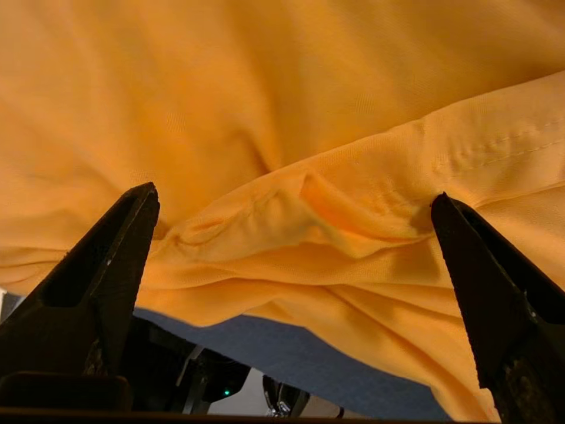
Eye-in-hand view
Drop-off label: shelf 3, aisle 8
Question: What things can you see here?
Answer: I can see yellow-orange fabric, two dark gripper fingers, a blue-grey surface, and some black equipment with a small green light.

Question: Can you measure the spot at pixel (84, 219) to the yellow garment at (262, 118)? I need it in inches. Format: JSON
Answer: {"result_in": 3.4}

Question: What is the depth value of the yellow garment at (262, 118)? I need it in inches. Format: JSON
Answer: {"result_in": 5.1}

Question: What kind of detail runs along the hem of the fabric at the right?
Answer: A line of stitching

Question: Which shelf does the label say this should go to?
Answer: The label says it should go to shelf 3.

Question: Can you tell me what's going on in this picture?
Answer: A close-up from a gripper camera shows two dark fingers on either side of a bunched-up fold of yellow-orange cloth, with a blue-grey surface and some dark equipment below.

